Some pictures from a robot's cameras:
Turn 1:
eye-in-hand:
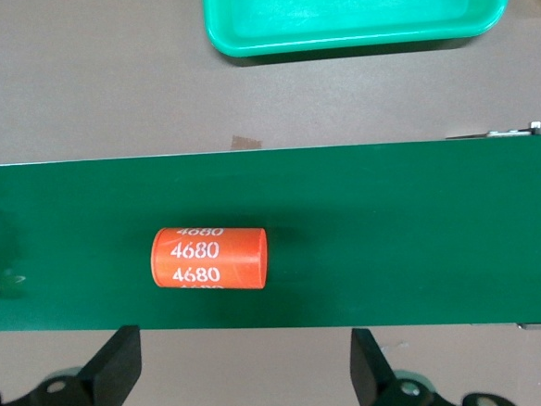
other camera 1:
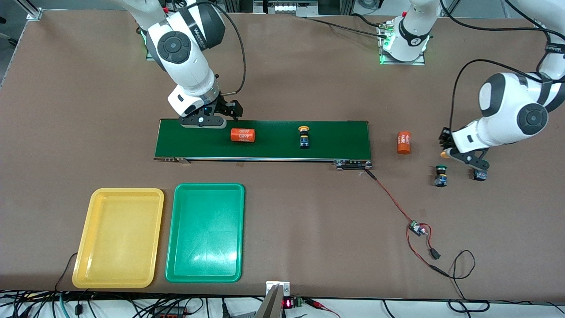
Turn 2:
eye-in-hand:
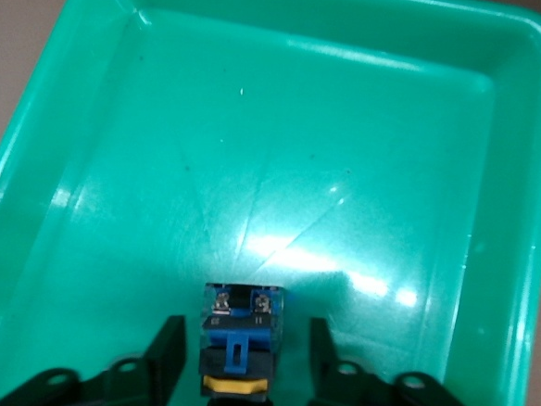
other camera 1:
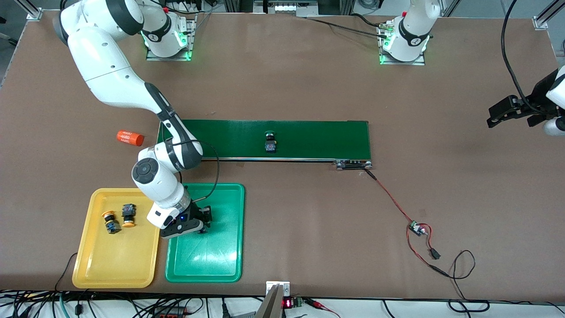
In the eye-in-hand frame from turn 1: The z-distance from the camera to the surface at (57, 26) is 34.6 cm.
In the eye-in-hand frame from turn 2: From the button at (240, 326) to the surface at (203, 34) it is 16.4 cm.
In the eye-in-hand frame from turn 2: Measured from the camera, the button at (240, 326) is 13.4 cm away.
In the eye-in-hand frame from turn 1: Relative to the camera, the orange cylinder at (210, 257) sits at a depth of 24.9 cm.
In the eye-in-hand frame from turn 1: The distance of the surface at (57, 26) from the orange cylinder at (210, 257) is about 28.3 cm.
